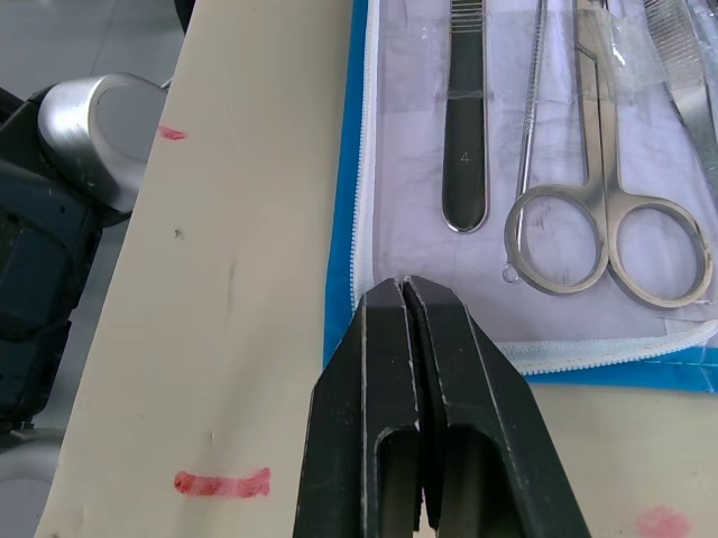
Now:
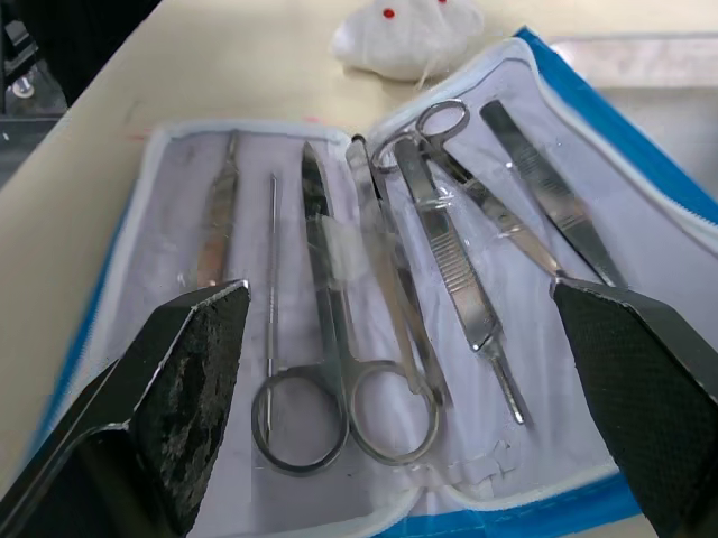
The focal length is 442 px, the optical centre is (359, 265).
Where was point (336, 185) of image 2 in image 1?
out of view
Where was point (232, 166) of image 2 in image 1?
out of view
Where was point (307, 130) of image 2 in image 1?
out of view
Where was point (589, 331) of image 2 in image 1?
on the gripper
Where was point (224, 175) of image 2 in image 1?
out of view
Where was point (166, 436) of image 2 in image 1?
on the gripper
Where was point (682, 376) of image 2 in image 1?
on the gripper
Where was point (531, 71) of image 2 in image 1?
out of view
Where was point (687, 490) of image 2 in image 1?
on the gripper
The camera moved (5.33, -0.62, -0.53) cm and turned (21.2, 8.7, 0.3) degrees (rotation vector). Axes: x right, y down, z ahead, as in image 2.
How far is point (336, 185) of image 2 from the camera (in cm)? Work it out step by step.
Match in image 1: out of view, so can't triangulate
Estimated depth: about 18.3 cm
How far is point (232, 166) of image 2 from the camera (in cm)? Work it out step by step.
Match in image 1: out of view, so can't triangulate
Estimated depth: about 19.3 cm
